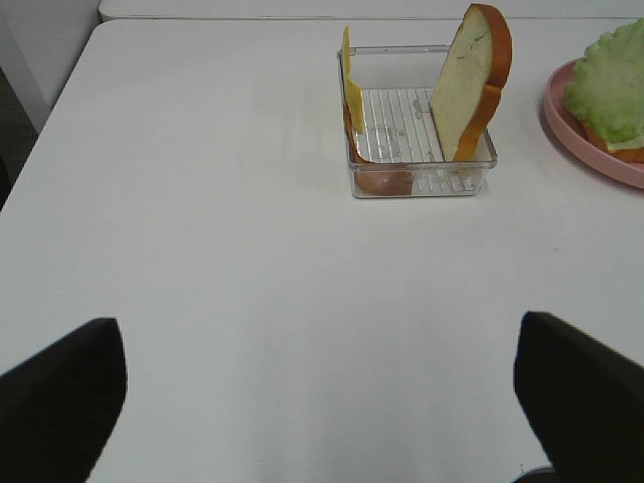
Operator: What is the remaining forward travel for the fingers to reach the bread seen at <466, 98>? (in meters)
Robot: 0.368 m
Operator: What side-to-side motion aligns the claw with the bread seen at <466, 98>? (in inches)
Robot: Right: 5.5 in
